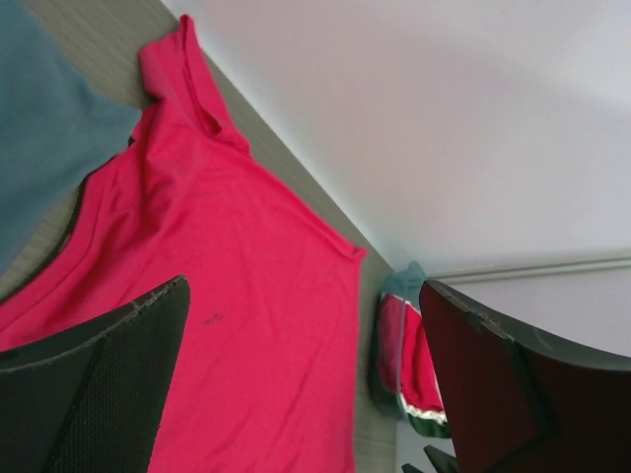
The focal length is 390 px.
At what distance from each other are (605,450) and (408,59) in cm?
52.5

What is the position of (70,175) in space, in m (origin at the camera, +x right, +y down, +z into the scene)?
(-0.162, -0.041, 0.252)

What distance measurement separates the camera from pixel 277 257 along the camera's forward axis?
579mm

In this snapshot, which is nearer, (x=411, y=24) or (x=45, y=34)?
(x=45, y=34)

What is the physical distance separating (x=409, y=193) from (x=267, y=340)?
0.400 m

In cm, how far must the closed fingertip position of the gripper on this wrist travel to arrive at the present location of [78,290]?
25.6

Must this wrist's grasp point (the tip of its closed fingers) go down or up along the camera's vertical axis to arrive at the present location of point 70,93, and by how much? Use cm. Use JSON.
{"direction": "up", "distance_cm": 12.0}

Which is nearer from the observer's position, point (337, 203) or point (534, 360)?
point (534, 360)

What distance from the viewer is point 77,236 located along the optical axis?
0.324 meters

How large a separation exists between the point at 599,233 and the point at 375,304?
487 mm

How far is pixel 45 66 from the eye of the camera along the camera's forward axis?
259 millimetres

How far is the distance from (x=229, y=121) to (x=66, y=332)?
46.3 centimetres

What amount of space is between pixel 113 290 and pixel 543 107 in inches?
23.31

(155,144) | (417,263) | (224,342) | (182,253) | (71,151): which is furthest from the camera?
(417,263)

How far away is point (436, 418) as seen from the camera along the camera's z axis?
0.786 metres

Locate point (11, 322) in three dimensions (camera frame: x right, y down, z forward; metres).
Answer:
(-0.218, 0.060, 0.274)

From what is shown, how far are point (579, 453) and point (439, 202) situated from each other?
732 mm

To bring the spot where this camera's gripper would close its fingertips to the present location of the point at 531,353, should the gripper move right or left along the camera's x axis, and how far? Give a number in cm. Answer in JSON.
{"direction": "right", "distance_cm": 4.6}

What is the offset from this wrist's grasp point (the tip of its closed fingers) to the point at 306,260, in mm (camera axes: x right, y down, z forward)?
(-14, 18, 495)

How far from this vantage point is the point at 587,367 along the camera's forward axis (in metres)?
0.063

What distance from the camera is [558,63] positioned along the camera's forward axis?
487 mm

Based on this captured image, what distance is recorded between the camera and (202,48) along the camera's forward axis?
51.6 cm

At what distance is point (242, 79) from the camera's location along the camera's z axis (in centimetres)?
55.7

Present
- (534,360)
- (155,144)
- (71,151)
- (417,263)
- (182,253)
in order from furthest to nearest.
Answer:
(417,263), (182,253), (155,144), (71,151), (534,360)

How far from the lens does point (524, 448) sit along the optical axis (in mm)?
79

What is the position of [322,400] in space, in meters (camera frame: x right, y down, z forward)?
(0.010, 0.261, 0.621)

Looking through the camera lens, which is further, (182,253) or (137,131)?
(182,253)
